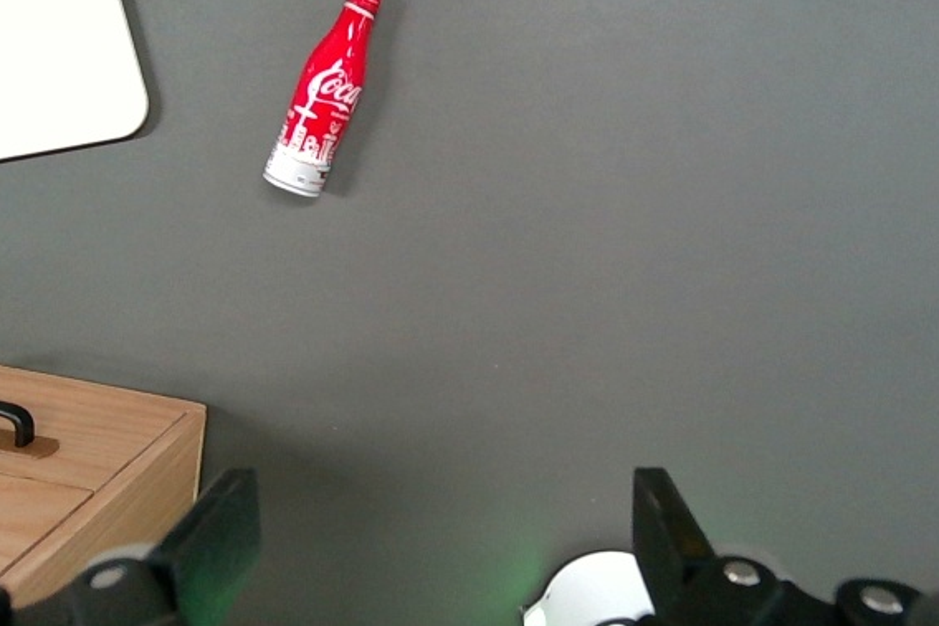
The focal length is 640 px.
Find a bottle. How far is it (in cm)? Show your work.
Position in the image: (329, 86)
Edge pixels: (301, 77), (358, 100)
Span in pixels = √((358 - 301)² + (100 - 77)²) = 61 px
Real span ≈ 5.2 cm
Distance = focal length · real span / span in pixels = 640 · 5.2 / 61 = 54.6 cm
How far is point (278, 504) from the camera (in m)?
0.67
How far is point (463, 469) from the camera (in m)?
0.66
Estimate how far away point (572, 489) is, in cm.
66.9
